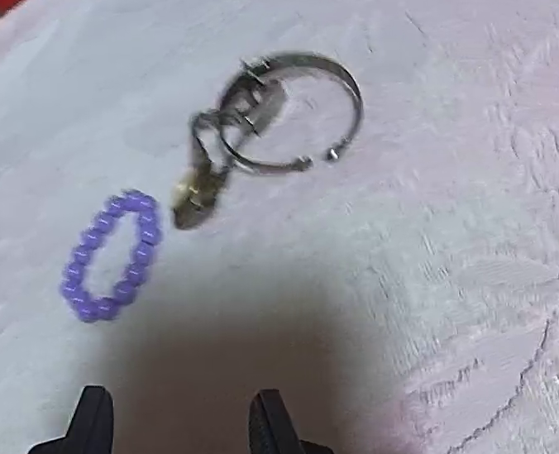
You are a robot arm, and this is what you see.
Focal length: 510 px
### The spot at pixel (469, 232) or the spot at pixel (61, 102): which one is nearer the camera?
Looking at the spot at pixel (469, 232) and the spot at pixel (61, 102), what sits nearer the lens is the spot at pixel (469, 232).

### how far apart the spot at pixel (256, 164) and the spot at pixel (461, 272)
The 3D distance between the spot at pixel (256, 164) and the spot at pixel (461, 272) comes to 97 mm.

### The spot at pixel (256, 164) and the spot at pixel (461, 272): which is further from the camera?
Between the spot at pixel (256, 164) and the spot at pixel (461, 272), the object deeper in the scene is the spot at pixel (256, 164).

